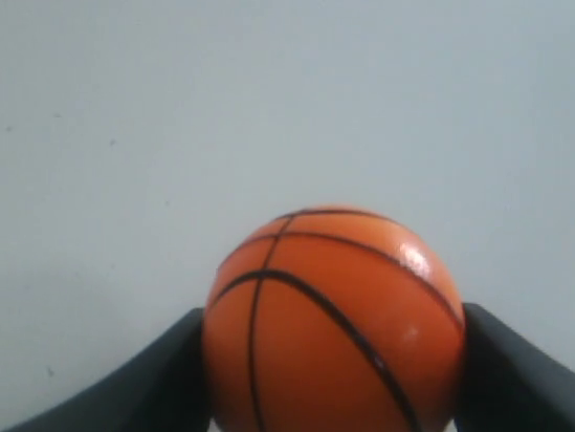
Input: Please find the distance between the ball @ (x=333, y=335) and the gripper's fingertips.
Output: 18 mm.
